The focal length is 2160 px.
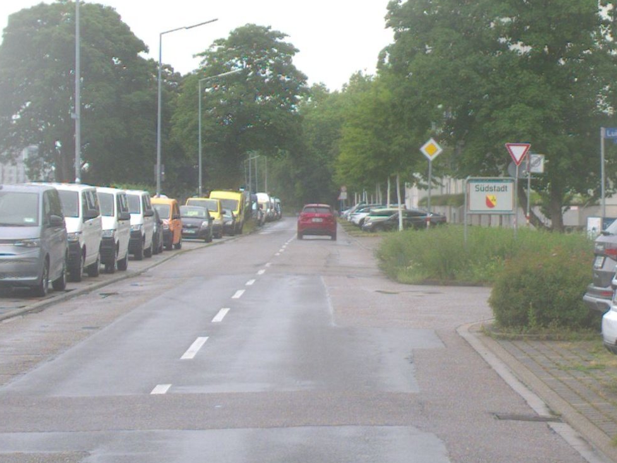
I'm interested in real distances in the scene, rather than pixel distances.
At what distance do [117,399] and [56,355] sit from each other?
4734 millimetres

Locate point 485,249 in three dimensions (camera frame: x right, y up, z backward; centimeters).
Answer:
(348, -35, -4259)

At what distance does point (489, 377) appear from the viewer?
1895cm

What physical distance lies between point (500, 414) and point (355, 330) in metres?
9.18

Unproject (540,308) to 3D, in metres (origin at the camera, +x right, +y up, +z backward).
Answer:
(2.65, -0.88, -24.67)

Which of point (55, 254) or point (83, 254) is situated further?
point (83, 254)

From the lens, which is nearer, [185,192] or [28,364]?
[28,364]

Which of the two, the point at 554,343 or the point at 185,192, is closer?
the point at 554,343

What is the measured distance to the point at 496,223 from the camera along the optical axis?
4936 cm

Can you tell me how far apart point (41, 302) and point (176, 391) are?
15.1m

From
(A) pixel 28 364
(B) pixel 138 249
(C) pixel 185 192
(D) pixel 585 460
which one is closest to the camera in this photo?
(D) pixel 585 460

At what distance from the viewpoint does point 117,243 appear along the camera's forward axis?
153 ft

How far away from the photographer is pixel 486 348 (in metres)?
22.2

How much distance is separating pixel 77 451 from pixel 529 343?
10277 mm

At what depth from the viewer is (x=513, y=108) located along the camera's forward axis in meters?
79.3

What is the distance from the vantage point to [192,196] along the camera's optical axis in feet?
244

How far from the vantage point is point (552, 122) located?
259 ft

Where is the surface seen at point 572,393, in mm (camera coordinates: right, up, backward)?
(2152, -1309, -17622)

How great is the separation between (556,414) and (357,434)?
110 inches

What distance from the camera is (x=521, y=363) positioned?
21.2 metres

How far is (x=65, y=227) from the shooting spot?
119 ft

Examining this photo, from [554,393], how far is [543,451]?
4.37 metres

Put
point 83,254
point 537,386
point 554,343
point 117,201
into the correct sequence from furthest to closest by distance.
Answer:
point 117,201 → point 83,254 → point 554,343 → point 537,386
